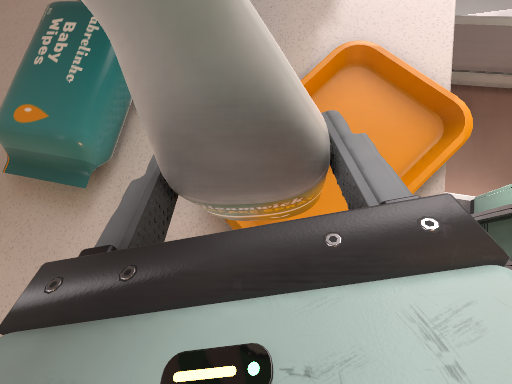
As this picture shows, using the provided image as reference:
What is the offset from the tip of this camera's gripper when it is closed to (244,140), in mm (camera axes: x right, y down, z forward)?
(2, 12, -74)

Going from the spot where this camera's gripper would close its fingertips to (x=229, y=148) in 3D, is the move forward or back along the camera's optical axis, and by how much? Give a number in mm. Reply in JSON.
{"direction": "back", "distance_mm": 70}

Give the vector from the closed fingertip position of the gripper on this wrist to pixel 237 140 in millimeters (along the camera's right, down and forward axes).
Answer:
(0, 12, -75)

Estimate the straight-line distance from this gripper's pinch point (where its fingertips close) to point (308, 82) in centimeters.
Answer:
12.8

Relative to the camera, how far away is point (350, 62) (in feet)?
0.82

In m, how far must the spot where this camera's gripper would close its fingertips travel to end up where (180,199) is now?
0.12

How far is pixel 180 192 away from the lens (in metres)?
0.12

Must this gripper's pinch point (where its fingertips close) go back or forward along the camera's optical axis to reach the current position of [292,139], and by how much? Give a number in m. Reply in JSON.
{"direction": "back", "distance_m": 0.064}

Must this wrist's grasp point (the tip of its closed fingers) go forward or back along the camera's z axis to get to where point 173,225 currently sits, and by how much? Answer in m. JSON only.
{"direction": "forward", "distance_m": 0.094}

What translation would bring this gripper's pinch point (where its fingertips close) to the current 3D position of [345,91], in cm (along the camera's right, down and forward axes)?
(8.8, -6.7, 9.6)

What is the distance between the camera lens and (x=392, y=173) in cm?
9.1

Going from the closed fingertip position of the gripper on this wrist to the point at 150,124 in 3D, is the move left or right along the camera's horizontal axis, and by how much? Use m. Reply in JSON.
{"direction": "left", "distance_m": 0.025}

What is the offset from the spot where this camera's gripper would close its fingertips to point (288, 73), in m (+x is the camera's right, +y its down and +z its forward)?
(0.014, -0.007, -0.075)

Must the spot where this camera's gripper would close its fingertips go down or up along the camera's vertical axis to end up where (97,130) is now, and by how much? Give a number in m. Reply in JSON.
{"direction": "up", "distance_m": 0.029}

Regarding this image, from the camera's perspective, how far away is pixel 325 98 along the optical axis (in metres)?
0.25

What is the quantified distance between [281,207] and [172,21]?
0.325ft

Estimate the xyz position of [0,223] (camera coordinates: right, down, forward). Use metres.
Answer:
(-0.268, 0.033, 0.277)

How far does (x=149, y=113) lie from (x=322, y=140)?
65 mm

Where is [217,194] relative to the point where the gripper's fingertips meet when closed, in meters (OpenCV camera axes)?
(-0.011, 0.028, -0.038)

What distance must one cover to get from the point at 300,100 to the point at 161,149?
0.158 ft
